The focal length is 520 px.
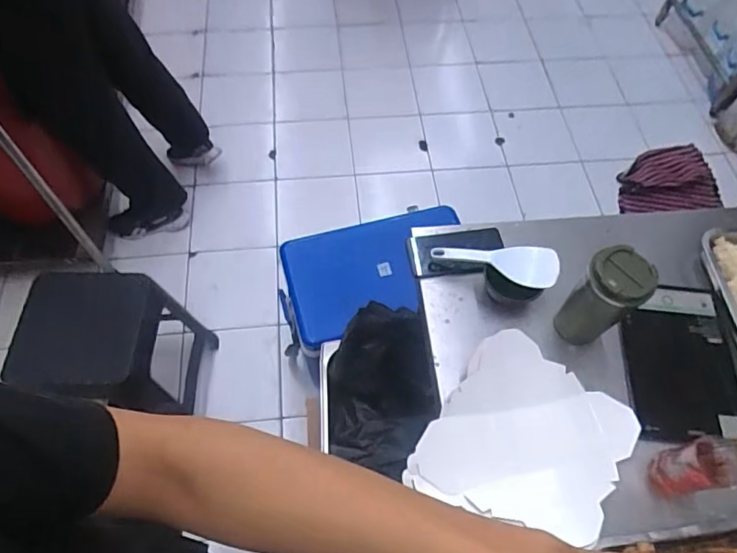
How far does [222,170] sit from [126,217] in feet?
1.23

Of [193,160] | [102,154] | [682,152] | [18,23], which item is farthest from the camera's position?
[682,152]

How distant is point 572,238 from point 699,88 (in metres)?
1.75

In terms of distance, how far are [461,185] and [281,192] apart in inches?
27.20

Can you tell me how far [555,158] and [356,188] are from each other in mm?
779

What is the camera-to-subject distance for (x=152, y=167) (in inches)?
63.04

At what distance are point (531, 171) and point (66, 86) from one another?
1561 millimetres

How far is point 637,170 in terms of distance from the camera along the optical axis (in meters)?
1.95

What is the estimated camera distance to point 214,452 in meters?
0.34

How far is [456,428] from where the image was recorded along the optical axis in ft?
2.39

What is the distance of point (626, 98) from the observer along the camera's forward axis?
84.87 inches

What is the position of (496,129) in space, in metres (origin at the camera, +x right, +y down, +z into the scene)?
(0.516, -0.593, 2.116)

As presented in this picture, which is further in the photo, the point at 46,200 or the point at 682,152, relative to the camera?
the point at 682,152

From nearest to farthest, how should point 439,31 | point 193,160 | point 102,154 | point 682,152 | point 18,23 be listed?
point 18,23, point 102,154, point 193,160, point 682,152, point 439,31

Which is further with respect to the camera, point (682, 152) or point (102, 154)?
point (682, 152)

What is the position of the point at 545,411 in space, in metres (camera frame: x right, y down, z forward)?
(0.253, 0.192, 0.748)

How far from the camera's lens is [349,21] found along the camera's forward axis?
7.240 feet

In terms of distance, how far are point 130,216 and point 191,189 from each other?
24.9cm

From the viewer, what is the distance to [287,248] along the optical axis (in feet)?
4.55

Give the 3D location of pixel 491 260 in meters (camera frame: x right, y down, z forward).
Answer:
(0.189, -0.024, 0.808)

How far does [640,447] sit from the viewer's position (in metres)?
0.73

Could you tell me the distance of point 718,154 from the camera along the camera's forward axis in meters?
2.04

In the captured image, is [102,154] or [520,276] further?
[102,154]
